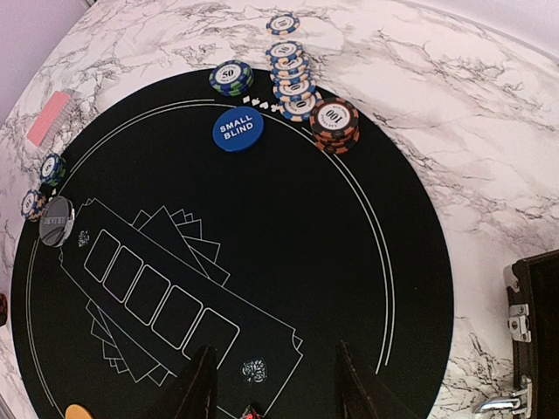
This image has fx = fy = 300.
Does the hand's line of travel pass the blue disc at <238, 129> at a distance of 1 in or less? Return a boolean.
False
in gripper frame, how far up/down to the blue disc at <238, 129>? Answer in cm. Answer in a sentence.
The gripper's vertical error to the blue disc at <238, 129>, expressed in its own frame, is 3.5 cm up.
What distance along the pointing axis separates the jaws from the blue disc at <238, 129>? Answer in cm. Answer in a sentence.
Measured along the approach axis, the fingertips are short of the blue disc at <238, 129> by 20.9 cm.
